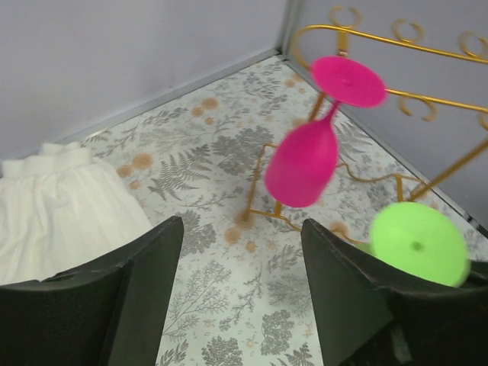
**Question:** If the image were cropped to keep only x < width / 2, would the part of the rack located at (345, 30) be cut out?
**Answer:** yes

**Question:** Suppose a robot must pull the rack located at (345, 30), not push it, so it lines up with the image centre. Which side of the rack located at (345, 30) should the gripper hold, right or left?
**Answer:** left

